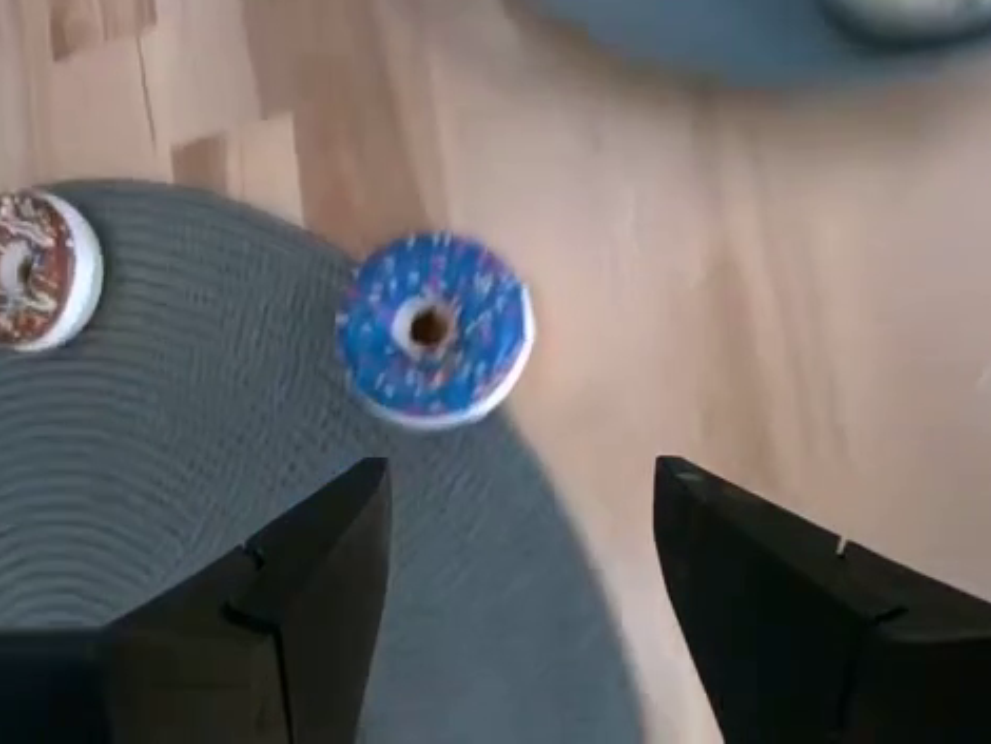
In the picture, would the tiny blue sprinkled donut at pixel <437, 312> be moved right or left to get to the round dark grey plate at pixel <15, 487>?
Left.

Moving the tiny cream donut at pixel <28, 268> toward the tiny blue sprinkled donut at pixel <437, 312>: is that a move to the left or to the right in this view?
Right.

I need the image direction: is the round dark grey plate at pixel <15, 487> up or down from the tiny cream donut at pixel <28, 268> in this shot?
Down.

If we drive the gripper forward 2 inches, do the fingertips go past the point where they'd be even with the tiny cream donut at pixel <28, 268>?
No.

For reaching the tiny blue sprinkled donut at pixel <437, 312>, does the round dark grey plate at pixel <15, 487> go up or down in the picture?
Up.

